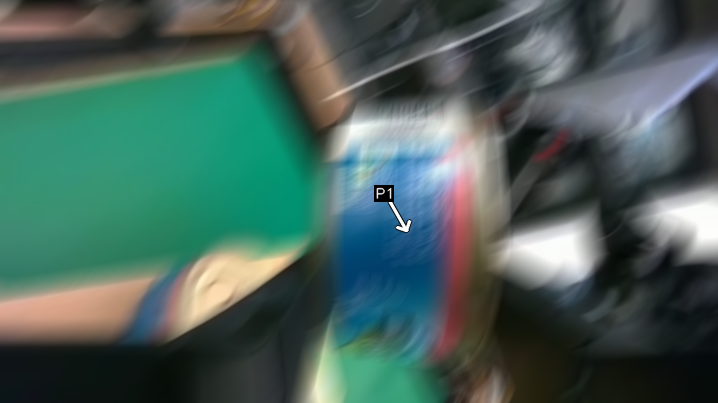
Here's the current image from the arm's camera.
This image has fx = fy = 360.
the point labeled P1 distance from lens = 8.8 cm.
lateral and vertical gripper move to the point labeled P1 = Right 0.1 cm; up 2.0 cm.
